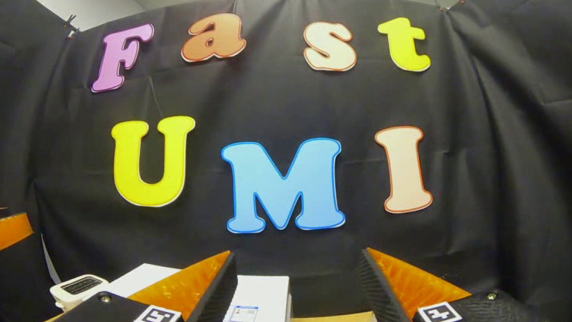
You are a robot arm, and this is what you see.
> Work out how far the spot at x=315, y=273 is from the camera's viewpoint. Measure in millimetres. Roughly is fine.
Approximately 693 millimeters.
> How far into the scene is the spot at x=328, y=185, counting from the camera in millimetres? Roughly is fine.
Approximately 728 millimeters.
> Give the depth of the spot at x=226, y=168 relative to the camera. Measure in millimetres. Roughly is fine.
Approximately 718 millimeters.
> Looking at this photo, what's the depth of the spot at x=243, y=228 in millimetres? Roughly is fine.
Approximately 708 millimeters.
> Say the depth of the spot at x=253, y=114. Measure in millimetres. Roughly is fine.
Approximately 737 millimeters.
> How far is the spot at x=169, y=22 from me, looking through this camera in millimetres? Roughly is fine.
Approximately 754 millimeters.
